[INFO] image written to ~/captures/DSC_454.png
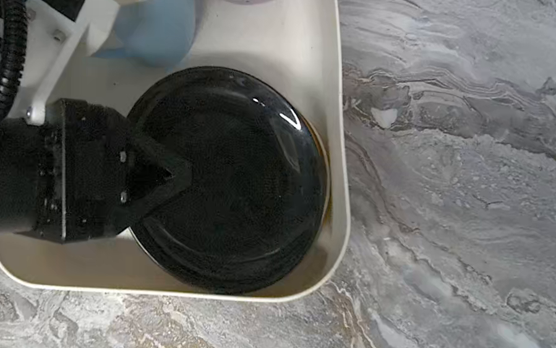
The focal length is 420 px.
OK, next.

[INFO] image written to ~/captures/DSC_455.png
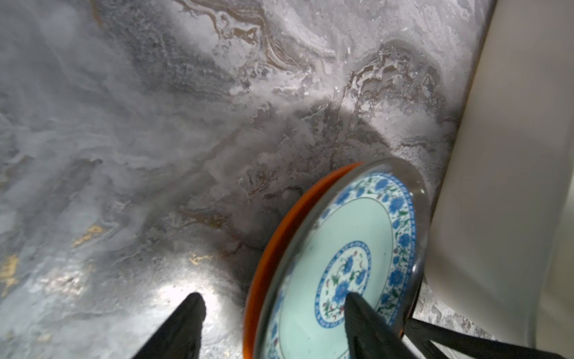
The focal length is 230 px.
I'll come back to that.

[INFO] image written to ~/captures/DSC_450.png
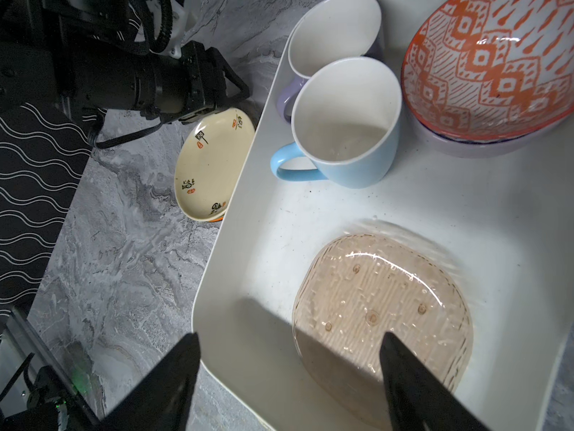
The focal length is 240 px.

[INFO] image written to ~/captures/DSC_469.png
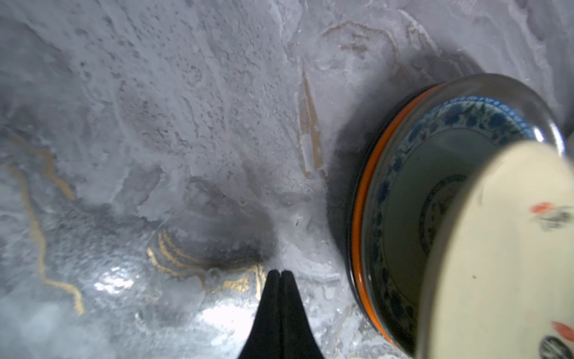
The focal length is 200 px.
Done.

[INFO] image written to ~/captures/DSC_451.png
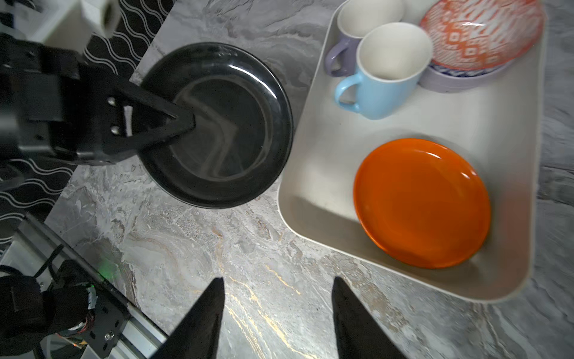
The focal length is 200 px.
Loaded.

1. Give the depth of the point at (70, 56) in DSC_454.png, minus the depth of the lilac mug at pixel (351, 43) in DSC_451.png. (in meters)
-0.077 metres
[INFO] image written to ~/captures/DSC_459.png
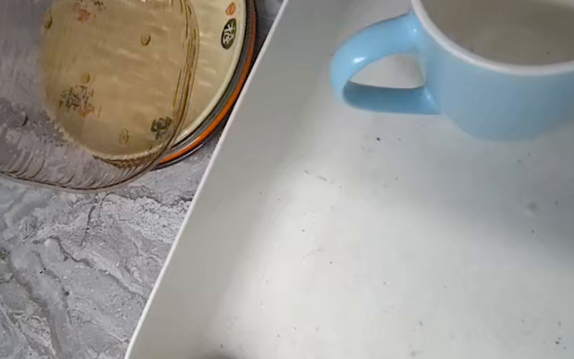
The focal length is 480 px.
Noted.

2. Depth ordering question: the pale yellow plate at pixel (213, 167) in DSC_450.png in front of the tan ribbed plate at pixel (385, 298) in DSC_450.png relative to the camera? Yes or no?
no
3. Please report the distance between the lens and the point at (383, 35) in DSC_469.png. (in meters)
0.119 metres
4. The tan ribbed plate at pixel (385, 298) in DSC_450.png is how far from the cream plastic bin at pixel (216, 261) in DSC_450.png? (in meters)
0.172 metres
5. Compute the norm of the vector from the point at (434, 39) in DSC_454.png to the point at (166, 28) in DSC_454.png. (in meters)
0.239 metres
